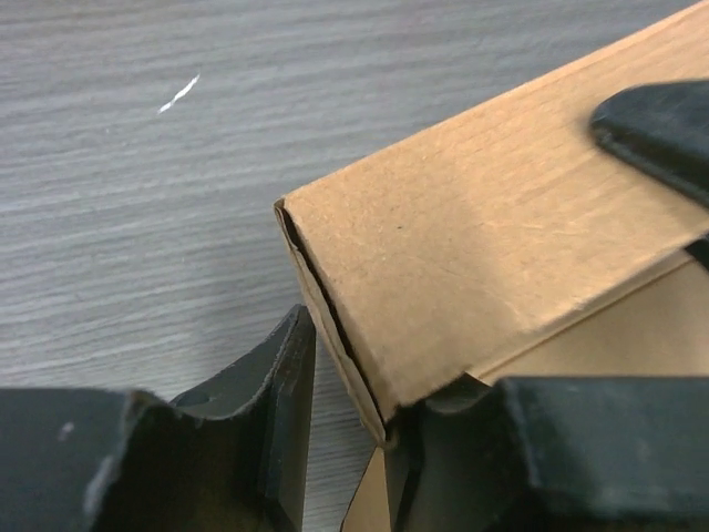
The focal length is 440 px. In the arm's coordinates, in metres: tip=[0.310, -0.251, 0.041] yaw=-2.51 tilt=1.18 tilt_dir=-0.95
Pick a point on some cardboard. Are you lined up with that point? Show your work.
Cardboard: pixel (459, 252)
Going straight down, the gripper lands at: (345, 321)
Offset right in the image ~ 0.019 m
Offset up in the image ~ -0.001 m
Image right, in the arm's axes = (cos(yaw), sin(yaw)) = (cos(-2.51), sin(-2.51)) = (-0.807, -0.590)
Image up, in the arm's axes = (-sin(yaw), cos(yaw)) = (0.590, -0.807)
Move = offset right * image right + offset up * image up = 0.019 * (-0.807, -0.590) + (-0.001) * (0.590, -0.807) = (-0.016, -0.010) m
Goal = tip + move = (0.310, -0.251) + (-0.016, -0.010) = (0.294, -0.261) m
Length of the move = sqrt((-0.016)**2 + (-0.010)**2) = 0.019 m
Lined up (within 0.02 m)? 0.019 < 0.02, so yes
